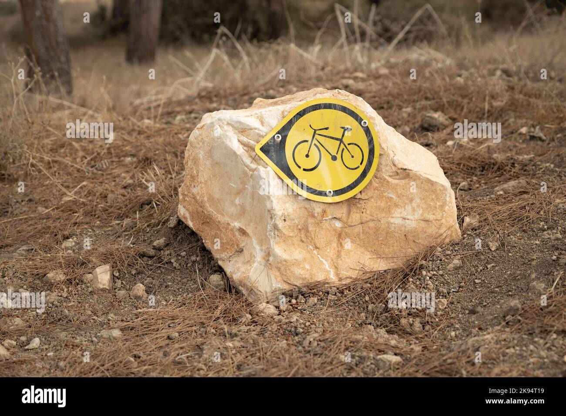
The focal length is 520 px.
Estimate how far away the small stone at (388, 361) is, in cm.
199.6
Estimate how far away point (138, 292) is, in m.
2.584
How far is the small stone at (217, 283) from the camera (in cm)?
260.9
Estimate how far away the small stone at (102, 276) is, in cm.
262.3
